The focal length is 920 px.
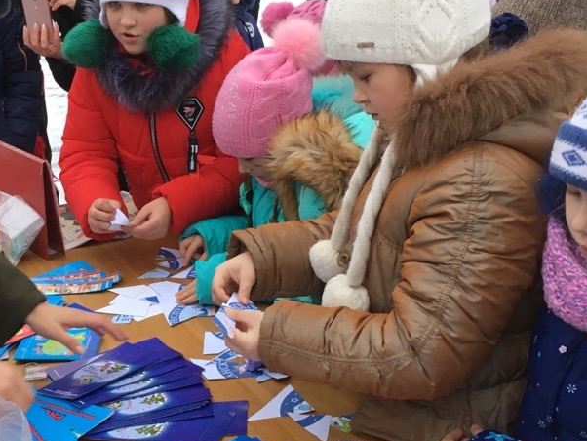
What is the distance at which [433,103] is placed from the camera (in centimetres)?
155

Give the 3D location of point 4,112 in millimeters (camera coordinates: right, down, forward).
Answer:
(-1117, -417, 3444)

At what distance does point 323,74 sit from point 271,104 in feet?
0.72

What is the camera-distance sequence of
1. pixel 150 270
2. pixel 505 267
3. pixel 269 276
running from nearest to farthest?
pixel 505 267 < pixel 269 276 < pixel 150 270

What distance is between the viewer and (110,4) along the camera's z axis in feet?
8.19

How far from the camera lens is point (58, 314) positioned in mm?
1662

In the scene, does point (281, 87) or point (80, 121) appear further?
point (80, 121)

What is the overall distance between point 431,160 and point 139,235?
41.4 inches

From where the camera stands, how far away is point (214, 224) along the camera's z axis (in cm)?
249

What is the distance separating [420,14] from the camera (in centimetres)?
168

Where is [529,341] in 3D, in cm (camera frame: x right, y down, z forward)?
(40, 21, 164)

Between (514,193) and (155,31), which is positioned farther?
(155,31)

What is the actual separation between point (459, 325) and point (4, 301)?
0.81m

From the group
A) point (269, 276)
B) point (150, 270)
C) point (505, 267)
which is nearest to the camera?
point (505, 267)

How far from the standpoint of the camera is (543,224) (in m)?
1.56

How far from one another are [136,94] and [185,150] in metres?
0.22

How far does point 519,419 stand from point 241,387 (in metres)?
0.54

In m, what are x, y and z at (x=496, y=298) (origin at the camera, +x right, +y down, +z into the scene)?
(0.32, 0.12, 1.51)

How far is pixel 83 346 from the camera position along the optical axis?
1887mm

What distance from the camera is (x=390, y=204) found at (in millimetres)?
1667

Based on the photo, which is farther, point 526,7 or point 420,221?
point 526,7

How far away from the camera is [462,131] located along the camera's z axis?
154 cm

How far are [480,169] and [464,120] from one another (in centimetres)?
8
